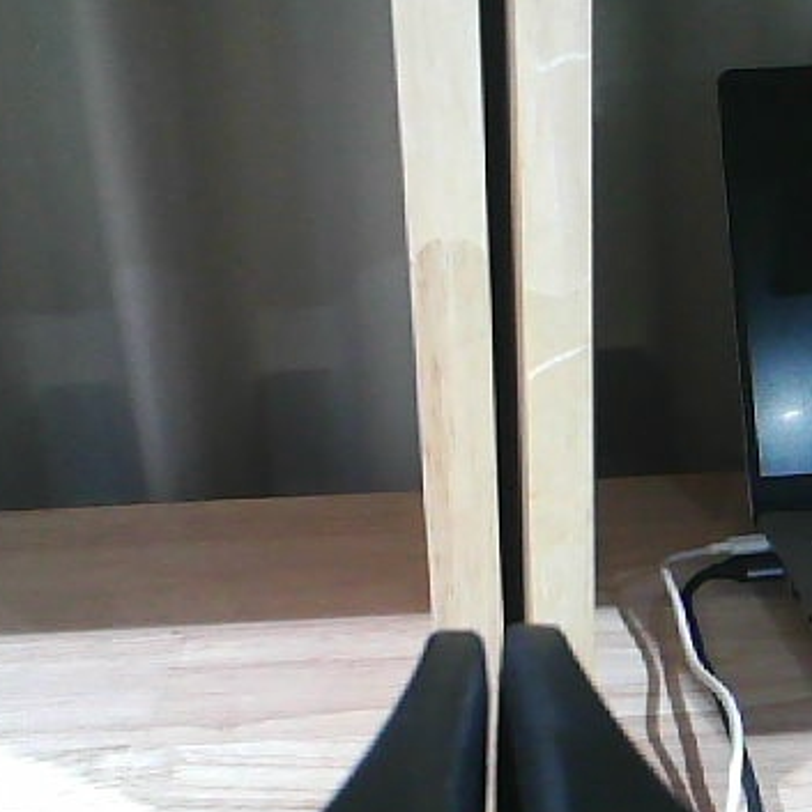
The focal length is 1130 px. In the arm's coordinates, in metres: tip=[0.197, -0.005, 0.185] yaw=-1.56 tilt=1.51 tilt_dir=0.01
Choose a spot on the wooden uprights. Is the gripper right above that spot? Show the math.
Wooden uprights: at (452, 265)
Where the gripper would land: below the picture
Error right in the picture ~ -0.005 m
Error up in the picture ~ 0.141 m
Picture right, in the arm's axes = (cos(yaw), sin(yaw)) = (cos(-1.56), sin(-1.56)) = (0.011, -1.000)
Picture up, in the arm's axes = (-sin(yaw), cos(yaw)) = (1.000, 0.011)
Move = error right * picture right + error up * picture up = -0.005 * (0.011, -1.000) + 0.141 * (1.000, 0.011) = (0.141, 0.007) m
New position = tip + move = (0.197, -0.005) + (0.141, 0.007) = (0.338, 0.002) m
Length of the move = sqrt(0.141**2 + 0.007**2) = 0.141 m
Lined up (within 0.02 m)? 0.141 >= 0.02, so no
